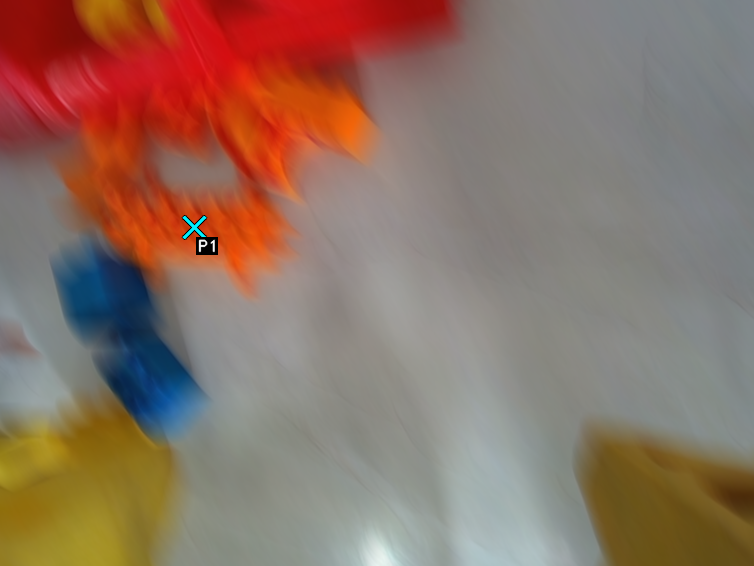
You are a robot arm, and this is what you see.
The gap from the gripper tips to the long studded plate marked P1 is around 193 mm.
